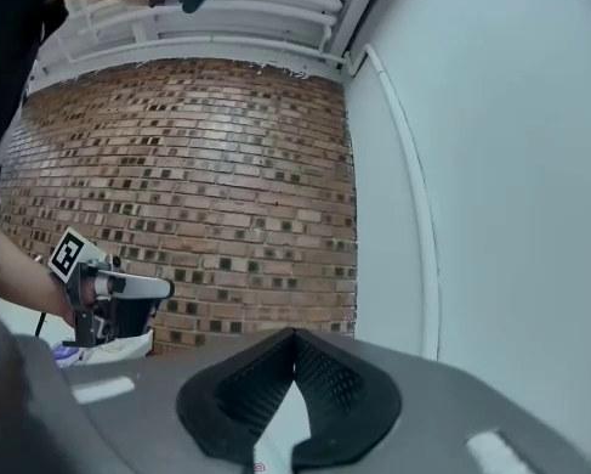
Input: What distance is pixel (240, 197) from the camera at?
Output: 29.8 inches
Input: What distance is pixel (342, 107) from the camera at?
Output: 40.9 inches
Input: What distance is pixel (308, 73) from the camera at?
Output: 41.8 inches
Input: What distance is pixel (419, 91) from the camera at?
Output: 18.0 inches
Input: What distance is pixel (459, 304) from the camera at?
Output: 12.9 inches
Input: What distance is pixel (236, 350) from the camera at?
Output: 2.9 inches
Input: is the camera less than 9 inches away from pixel (449, 303)
Write 1 for yes and 0 for no.
Output: 0
